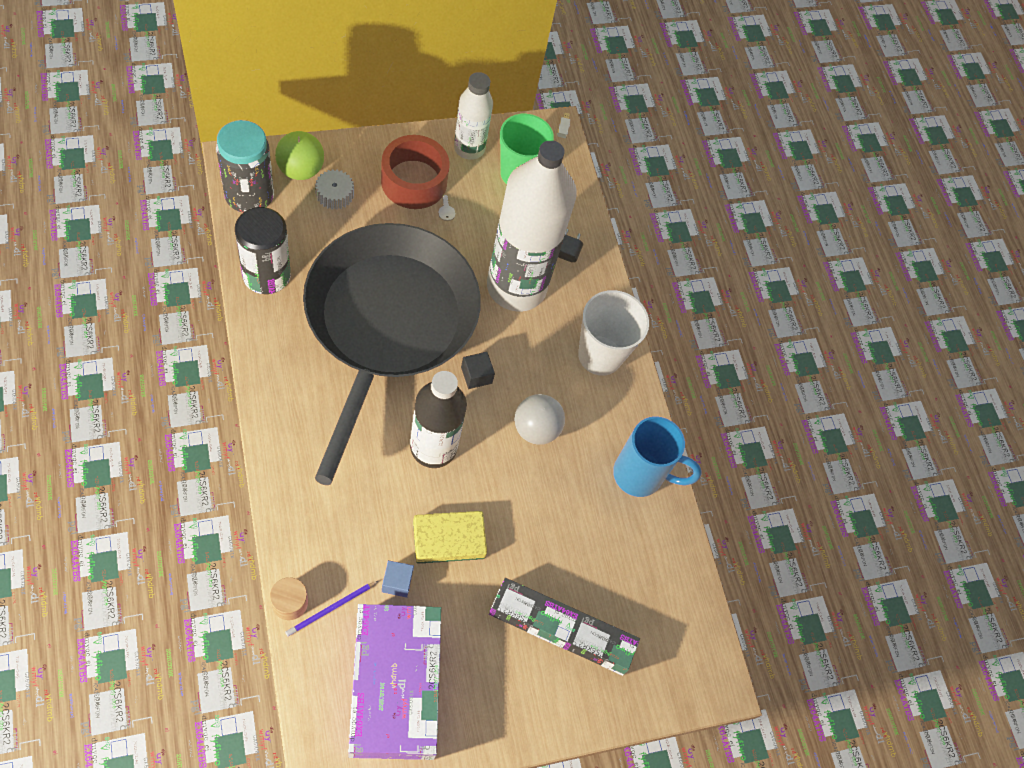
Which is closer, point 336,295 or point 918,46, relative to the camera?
point 336,295

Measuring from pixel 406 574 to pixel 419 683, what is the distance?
0.449ft

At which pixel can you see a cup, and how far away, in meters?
[521,140], 1.658 meters

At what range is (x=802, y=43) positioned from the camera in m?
2.728

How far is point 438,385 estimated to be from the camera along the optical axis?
1.298m

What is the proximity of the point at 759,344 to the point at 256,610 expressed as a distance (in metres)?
1.144

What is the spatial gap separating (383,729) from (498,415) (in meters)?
0.444

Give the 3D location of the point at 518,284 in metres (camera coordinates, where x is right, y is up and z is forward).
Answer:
(0.009, 0.135, 1.515)

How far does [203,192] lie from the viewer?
2323 millimetres

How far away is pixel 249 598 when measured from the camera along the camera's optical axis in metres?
1.973

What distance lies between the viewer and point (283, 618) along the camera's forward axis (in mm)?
1346

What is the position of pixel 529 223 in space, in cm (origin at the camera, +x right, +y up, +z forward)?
(2.2, 19.9, 138.5)

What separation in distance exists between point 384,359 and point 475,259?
0.692 ft

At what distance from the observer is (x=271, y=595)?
1.325 metres

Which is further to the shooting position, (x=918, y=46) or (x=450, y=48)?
(x=918, y=46)

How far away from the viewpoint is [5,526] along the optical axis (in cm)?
197.2

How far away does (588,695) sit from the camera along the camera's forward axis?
1.359 metres

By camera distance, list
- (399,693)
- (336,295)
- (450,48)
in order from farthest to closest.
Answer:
(450,48), (336,295), (399,693)
